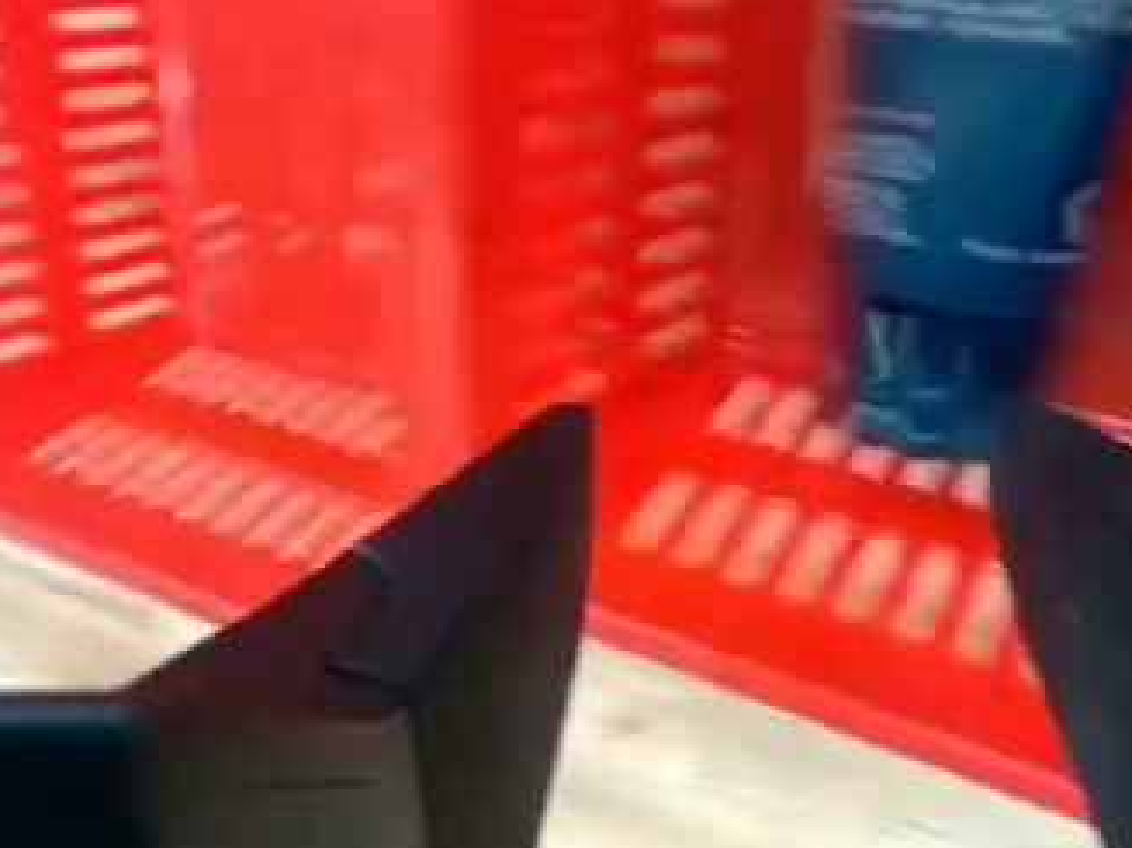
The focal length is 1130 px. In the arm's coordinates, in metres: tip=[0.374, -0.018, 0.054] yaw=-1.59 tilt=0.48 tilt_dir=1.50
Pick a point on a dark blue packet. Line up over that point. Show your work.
Dark blue packet: at (1009, 39)
Where the gripper would land: (917, 346)
Error right in the picture ≈ 0.005 m
Error up in the picture ≈ 0.035 m
Picture right, in the arm's axes = (cos(yaw), sin(yaw)) = (cos(-1.59), sin(-1.59)) = (-0.019, -1.000)
Picture up, in the arm's axes = (-sin(yaw), cos(yaw)) = (1.000, -0.019)
Move = error right × picture right + error up × picture up = 0.005 × (-0.019, -1.000) + 0.035 × (1.000, -0.019) = (0.035, -0.006) m
New position = tip + move = (0.374, -0.018) + (0.035, -0.006) = (0.409, -0.024) m
Length of the move = √(0.035² + (-0.006)²) = 0.036 m
Lined up before moving (within 0.02 m)? 0.036 ≥ 0.02, so no
